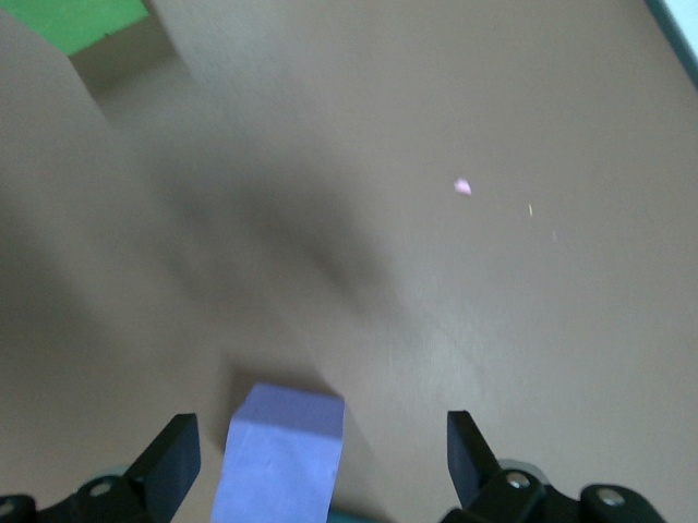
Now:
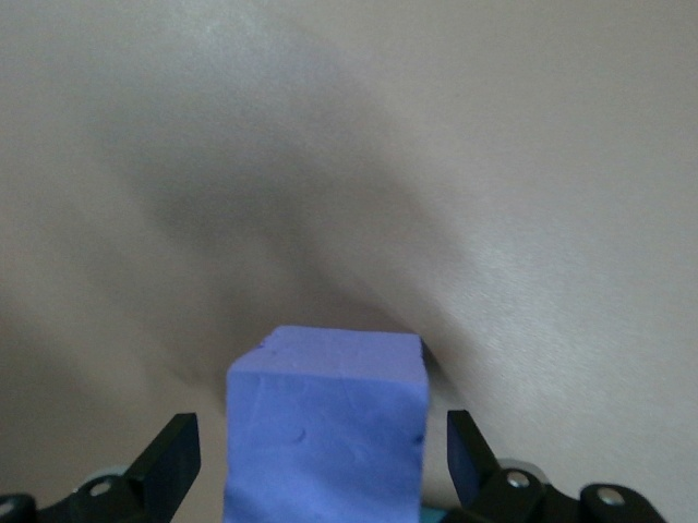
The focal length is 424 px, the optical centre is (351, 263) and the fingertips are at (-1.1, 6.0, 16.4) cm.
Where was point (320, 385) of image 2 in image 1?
[283, 432]
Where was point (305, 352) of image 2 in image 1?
[275, 409]
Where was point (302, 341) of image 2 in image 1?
[272, 399]
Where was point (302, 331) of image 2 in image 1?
[272, 390]
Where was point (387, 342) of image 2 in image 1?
[324, 405]
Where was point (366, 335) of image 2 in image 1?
[312, 398]
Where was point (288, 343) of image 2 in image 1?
[264, 401]
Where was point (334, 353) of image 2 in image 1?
[292, 412]
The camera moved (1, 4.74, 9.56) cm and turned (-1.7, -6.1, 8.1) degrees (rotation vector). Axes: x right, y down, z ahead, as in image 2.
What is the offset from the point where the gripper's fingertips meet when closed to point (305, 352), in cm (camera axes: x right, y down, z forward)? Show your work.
Match in image 1: (275, 409)
Lens distortion: small
Without the rotation = (275, 409) rotated by (1.7, 6.1, -8.1) degrees = (341, 400)
Shift in y = 400 - 352 = 48 px
Pixels from centre = 400 - 263 = 137 px
Depth = (focal length * move down - pixels from centre * move ahead) / shift = (424 * 4.74 - 137 * 9.56) / 48 = (2009.76 - 1309.72) / 48 = 700.04 / 48 = 14.6 cm
Right of the camera = (x - centre x) * depth / focal length = (305 - 351) * 14.6 / 424 = -1.6 cm
Down from the camera = (y - centre y) * depth / focal length = (352 - 263) * 14.6 / 424 = 3.1 cm
From the fingertips = (right, down, depth) - fingertips = (-1.6, 3.1, 14.6) - (-1.1, 6.0, 16.4) = (-0.5, -2.9, -1.8) cm
Is that point where the fingertips would close? no
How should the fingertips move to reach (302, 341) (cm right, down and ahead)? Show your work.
Match in image 1: (272, 399)
Lens distortion: small
Without the rotation = (272, 399) rotated by (1.7, 6.1, -8.1) degrees = (337, 390)
Shift in y = 390 - 341 = 49 px
Pixels from centre = 390 - 263 = 127 px
Depth = (focal length * move down - pixels from centre * move ahead) / shift = (424 * 4.74 - 127 * 9.56) / 49 = (2009.76 - 1214.12) / 49 = 795.64 / 49 = 16.2 cm
Right of the camera = (x - centre x) * depth / focal length = (302 - 351) * 16.2 / 424 = -1.9 cm
Down from the camera = (y - centre y) * depth / focal length = (341 - 263) * 16.2 / 424 = 3.0 cm
From the fingertips = (right, down, depth) - fingertips = (-1.9, 3.0, 16.2) - (-1.1, 6.0, 16.4) = (-0.8, -3.0, -0.2) cm
Is that point where the fingertips would close? no
